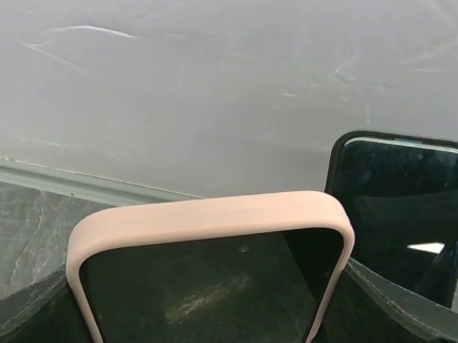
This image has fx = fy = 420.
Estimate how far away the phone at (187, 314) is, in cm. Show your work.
Physical span: about 7.3 cm
Edges: (87, 324), (329, 300)
Span in pixels = sqrt((329 - 87)^2 + (324 - 300)^2) = 243 px
Depth = focal length * physical span / span in pixels = 420 * 7.3 / 243 = 12.6 cm
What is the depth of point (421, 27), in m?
0.24
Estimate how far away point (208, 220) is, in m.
0.10
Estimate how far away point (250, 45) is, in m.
0.28
